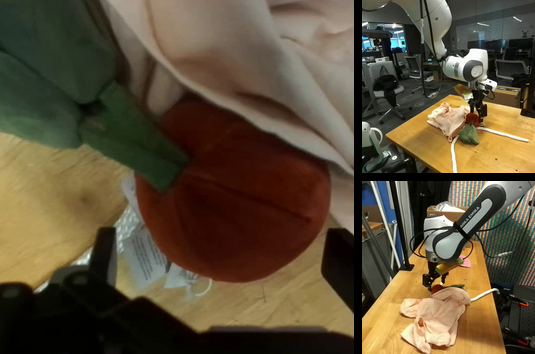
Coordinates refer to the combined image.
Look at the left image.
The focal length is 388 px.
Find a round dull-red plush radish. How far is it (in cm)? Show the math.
Pixel: (237, 206)
Edges: (190, 271), (264, 132)
Apparent span = √((264 - 190)² + (271 - 132)²) = 157 px
Actual span ≈ 6.0 cm
Depth = focal length × actual span / apparent span = 388 × 6.0 / 157 = 14.8 cm
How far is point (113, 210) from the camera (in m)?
0.21
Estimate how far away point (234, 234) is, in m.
0.14
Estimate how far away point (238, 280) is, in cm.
15.0
